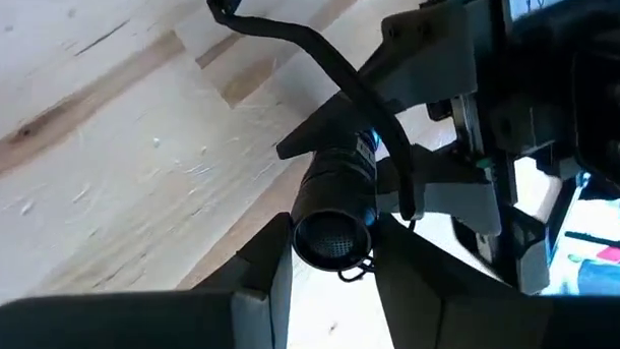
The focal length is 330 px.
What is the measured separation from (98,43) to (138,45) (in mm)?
14

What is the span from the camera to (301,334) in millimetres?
199

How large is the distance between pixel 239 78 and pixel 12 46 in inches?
3.18

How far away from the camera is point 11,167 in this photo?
0.108 metres

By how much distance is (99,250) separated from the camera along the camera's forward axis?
0.416 ft

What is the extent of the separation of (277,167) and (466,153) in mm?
91

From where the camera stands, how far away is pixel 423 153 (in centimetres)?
14.9

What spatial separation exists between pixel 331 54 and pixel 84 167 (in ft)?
0.322

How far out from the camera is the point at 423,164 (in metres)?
0.143

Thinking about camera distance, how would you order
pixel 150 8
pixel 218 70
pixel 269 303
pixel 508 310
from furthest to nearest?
pixel 218 70 > pixel 150 8 > pixel 269 303 > pixel 508 310

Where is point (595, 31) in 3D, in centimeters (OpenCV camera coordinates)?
(8.9, -4.5, 10.3)

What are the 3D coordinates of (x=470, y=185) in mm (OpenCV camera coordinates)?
(63, 4, 129)

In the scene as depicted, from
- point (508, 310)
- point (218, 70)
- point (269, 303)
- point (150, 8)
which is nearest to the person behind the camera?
point (508, 310)

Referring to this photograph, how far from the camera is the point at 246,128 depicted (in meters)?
0.162

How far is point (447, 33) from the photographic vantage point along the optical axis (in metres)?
0.106

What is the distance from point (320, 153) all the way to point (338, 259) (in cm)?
4.1

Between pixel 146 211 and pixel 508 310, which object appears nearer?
pixel 508 310

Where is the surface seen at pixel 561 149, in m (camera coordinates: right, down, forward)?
(0.093, -0.009, 0.121)

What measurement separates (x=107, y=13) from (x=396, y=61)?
0.351 feet

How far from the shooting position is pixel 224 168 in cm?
15.7

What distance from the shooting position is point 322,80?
190mm

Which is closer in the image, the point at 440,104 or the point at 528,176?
the point at 440,104

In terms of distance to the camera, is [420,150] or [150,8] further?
[420,150]
